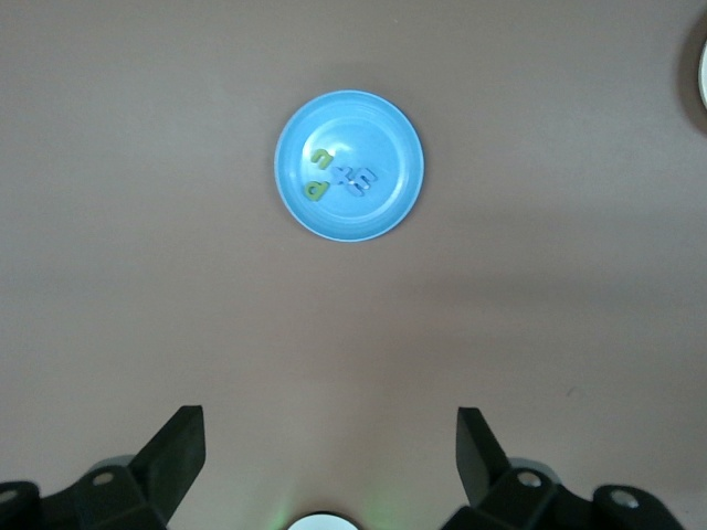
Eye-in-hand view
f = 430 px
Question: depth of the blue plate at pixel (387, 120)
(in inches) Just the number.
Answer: 22.5

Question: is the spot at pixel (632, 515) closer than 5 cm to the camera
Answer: no

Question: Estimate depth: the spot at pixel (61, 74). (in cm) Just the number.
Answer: 58.0

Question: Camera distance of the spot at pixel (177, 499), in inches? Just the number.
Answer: 5.0

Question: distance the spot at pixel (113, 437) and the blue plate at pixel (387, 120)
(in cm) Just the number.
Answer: 66.9

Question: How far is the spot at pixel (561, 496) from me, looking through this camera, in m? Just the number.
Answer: 0.102

